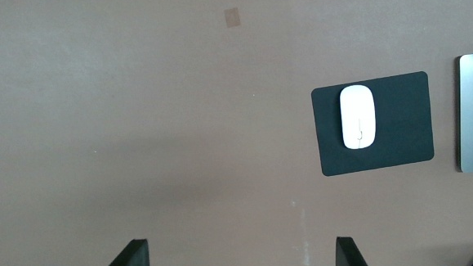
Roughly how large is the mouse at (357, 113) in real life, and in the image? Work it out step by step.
True size ≈ 11.2 cm
Opposite edges: (355, 85), (360, 148)
Apparent size = √((360 − 355)² + (148 − 85)²) = 63 px
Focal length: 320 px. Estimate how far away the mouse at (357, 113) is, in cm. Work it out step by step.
Depth = focal length × true size / apparent size = 320 × 11.2 / 63 = 56.9 cm
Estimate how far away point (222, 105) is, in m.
0.561
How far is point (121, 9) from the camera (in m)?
0.534
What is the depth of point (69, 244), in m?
0.605
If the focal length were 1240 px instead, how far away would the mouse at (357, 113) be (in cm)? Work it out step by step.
Depth = focal length × true size / apparent size = 1240 × 11.2 / 63 = 220.4 cm
